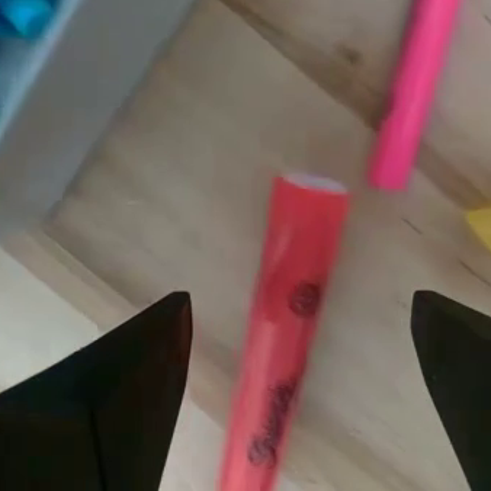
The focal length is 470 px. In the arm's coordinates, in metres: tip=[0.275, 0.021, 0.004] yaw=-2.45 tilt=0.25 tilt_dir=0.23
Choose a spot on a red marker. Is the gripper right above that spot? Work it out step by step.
Red marker: at (310, 198)
Where the gripper would land: (307, 316)
Gap right in the picture ≈ 0.000 m
Gap up in the picture ≈ 0.028 m
Picture right, in the arm's axes = (cos(yaw), sin(yaw)) = (cos(-2.45), sin(-2.45)) = (-0.770, -0.638)
Picture up, in the arm's axes = (-sin(yaw), cos(yaw)) = (0.638, -0.770)
Move = gap right × picture right + gap up × picture up = 0.000 × (-0.770, -0.638) + 0.028 × (0.638, -0.770) = (0.018, -0.022) m
New position = tip + move = (0.275, 0.021) + (0.018, -0.022) = (0.293, -0.001) m
Length of the move = √(0.018² + (-0.022)²) = 0.028 m
Lined up (within 0.02 m)? 0.028 ≥ 0.02, so no
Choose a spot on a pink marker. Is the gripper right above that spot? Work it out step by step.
Pink marker: at (423, 38)
Where the gripper would land: (307, 316)
Gap right in the picture ≈ 0.023 m
Gap up in the picture ≈ 0.062 m
Picture right, in the arm's axes = (cos(yaw), sin(yaw)) = (cos(-2.45), sin(-2.45)) = (-0.770, -0.638)
Picture up, in the arm's axes = (-sin(yaw), cos(yaw)) = (0.638, -0.770)
Move = gap right × picture right + gap up × picture up = 0.023 × (-0.770, -0.638) + 0.062 × (0.638, -0.770) = (0.022, -0.062) m
New position = tip + move = (0.275, 0.021) + (0.022, -0.062) = (0.297, -0.041) m
Length of the move = √(0.022² + (-0.062)²) = 0.066 m
Lined up (within 0.02 m)? 0.066 ≥ 0.02, so no
